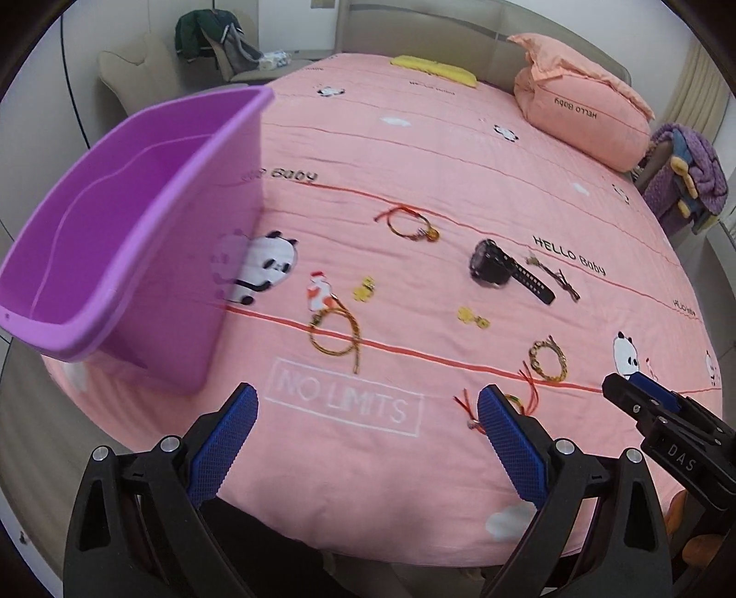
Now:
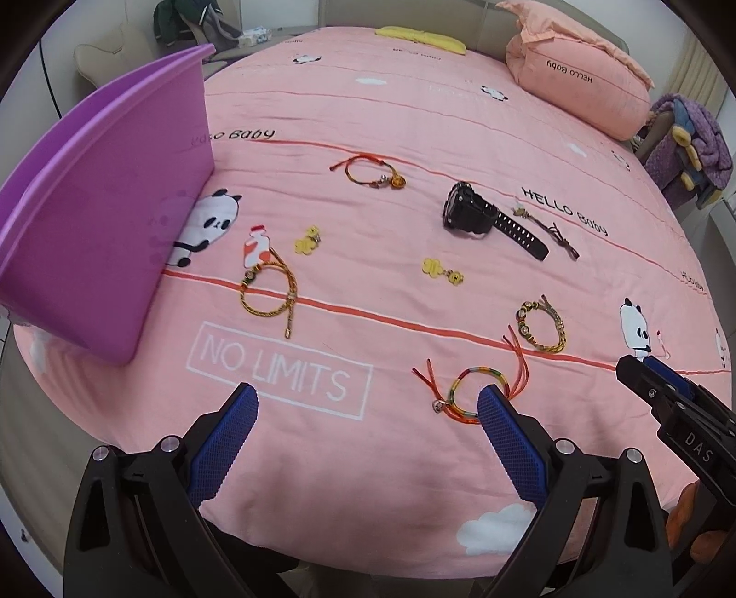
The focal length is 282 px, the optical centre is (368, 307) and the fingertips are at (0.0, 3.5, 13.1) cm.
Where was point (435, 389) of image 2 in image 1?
[470, 412]
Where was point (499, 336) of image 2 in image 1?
[516, 370]
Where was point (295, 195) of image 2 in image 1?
[347, 244]
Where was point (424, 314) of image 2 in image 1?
[460, 353]
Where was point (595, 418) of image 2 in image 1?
[591, 433]
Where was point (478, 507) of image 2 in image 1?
[502, 501]
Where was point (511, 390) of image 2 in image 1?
[525, 411]
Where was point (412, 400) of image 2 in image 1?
[453, 420]
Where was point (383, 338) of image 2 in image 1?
[430, 373]
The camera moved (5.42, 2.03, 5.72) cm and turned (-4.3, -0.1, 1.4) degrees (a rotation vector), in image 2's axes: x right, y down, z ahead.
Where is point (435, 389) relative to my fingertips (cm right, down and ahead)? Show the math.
In image 1: (470, 412)
Lens distortion: too large to triangulate
Depth by eye ≈ 21.3 cm
Right of the camera ≈ 5.3 cm
Down from the camera ≈ 6.5 cm
Offset = (right, down, depth) - fingertips = (5.3, 6.5, 21.3) - (0.0, 3.5, 13.1) = (5.3, 3.0, 8.2) cm
Between the fingers? no
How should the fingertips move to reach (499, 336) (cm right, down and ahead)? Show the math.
In image 1: (516, 370)
Lens distortion: too large to triangulate
Depth by eye ≈ 23.6 cm
Right of the camera ≈ 11.9 cm
Down from the camera ≈ 2.7 cm
Offset = (right, down, depth) - fingertips = (11.9, 2.7, 23.6) - (0.0, 3.5, 13.1) = (11.9, -0.8, 10.5) cm
Between the fingers? no
